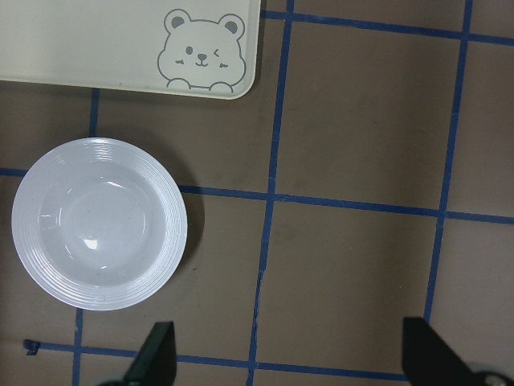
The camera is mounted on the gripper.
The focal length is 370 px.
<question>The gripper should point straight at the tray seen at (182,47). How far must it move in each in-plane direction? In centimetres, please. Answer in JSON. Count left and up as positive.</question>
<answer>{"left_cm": 11.3, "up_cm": 21.0}</answer>
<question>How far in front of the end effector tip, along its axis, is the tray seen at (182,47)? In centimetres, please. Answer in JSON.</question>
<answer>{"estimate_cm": 35.5}</answer>
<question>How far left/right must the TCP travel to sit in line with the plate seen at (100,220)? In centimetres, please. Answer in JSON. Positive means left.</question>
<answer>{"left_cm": 22.6}</answer>
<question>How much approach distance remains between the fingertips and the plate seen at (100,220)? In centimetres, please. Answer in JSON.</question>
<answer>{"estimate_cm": 34.4}</answer>
